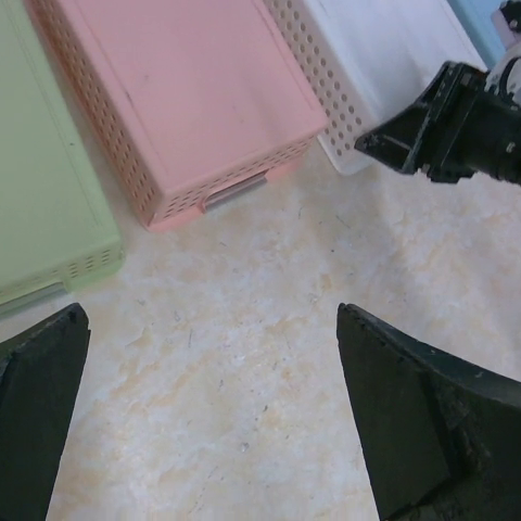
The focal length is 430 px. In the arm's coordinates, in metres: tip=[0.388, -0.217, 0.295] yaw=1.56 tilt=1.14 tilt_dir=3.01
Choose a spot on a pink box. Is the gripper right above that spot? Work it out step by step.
Pink box: pixel (201, 105)
Spot straight below the gripper: (143, 350)
Gap right in the picture ≈ 0.035 m
Gap up in the picture ≈ 0.211 m
Picture right, in the arm's axes = (cos(yaw), sin(yaw)) = (cos(1.56), sin(1.56)) = (0.011, 1.000)
Picture up, in the arm's axes = (-sin(yaw), cos(yaw)) = (-1.000, 0.011)
Move = gap right × picture right + gap up × picture up = 0.035 × (0.011, 1.000) + 0.211 × (-1.000, 0.011) = (-0.211, 0.037) m
New position = tip + move = (0.388, -0.217) + (-0.211, 0.037) = (0.177, -0.180) m
Distance to move = √((-0.211)² + 0.037²) = 0.214 m
Lined up (within 0.02 m)? 0.214 ≥ 0.02, so no
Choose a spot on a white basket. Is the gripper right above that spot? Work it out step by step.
White basket: pixel (368, 54)
Spot straight below the gripper: (143, 350)
Gap right in the picture ≈ 0.216 m
Gap up in the picture ≈ 0.304 m
Picture right, in the arm's axes = (cos(yaw), sin(yaw)) = (cos(1.56), sin(1.56)) = (0.011, 1.000)
Picture up, in the arm's axes = (-sin(yaw), cos(yaw)) = (-1.000, 0.011)
Move = gap right × picture right + gap up × picture up = 0.216 × (0.011, 1.000) + 0.304 × (-1.000, 0.011) = (-0.302, 0.219) m
New position = tip + move = (0.388, -0.217) + (-0.302, 0.219) = (0.086, 0.002) m
Distance to move = √((-0.302)² + 0.219²) = 0.373 m
Lined up (within 0.02 m)? 0.373 ≥ 0.02, so no
